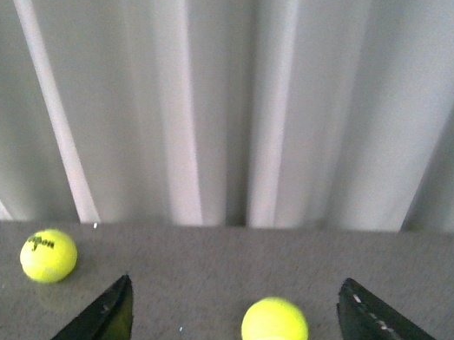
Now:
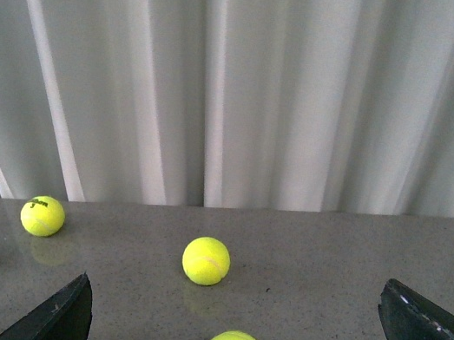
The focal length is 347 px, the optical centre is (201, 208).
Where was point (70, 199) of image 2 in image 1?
[82, 220]
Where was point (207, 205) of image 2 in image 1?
[253, 224]
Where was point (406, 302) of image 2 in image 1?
on the gripper
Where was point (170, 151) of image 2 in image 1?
[209, 162]
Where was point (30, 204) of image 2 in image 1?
[32, 245]
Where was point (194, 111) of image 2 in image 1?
[241, 108]
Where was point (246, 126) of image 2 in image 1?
[312, 128]
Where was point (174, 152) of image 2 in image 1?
[213, 163]
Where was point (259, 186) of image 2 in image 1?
[319, 199]
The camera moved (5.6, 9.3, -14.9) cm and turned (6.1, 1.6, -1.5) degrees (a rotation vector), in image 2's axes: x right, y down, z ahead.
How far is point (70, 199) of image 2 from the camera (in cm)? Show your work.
Match in image 1: (82, 220)
Lens distortion: small
With the camera's turn undone = (82, 220) rotated by (-6.1, -1.6, 1.5) degrees = (69, 254)
Parallax in y = 254 − 199 = 55 px
Pixels from centre = 254 − 208 = 46 px
Depth = (focal length × move down − pixels from centre × move ahead) / parallax = (347 × 9.3 − 46 × (-14.9)) / 55 = (3227.1 − (-685.4)) / 55 = 3912.5 / 55 = 71.1 cm
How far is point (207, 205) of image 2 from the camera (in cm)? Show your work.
Match in image 1: (253, 224)
Lens distortion: small
With the camera's turn undone = (253, 224) rotated by (-6.1, -1.6, 1.5) degrees = (243, 262)
Parallax in y = 262 − 205 = 57 px
Pixels from centre = 262 − 208 = 54 px
Depth = (focal length × move down − pixels from centre × move ahead) / parallax = (347 × 9.3 − 54 × (-14.9)) / 57 = (3227.1 − (-804.6)) / 57 = 4031.7 / 57 = 70.7 cm
